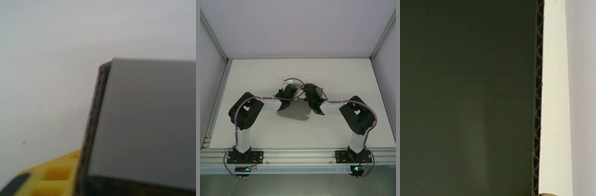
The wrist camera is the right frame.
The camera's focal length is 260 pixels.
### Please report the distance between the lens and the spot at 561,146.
roughly 397 mm

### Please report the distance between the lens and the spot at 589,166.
roughly 439 mm

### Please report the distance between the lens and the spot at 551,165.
roughly 359 mm

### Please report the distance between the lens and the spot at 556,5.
roughly 368 mm

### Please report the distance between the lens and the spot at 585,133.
roughly 430 mm

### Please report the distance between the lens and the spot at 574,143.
roughly 443 mm

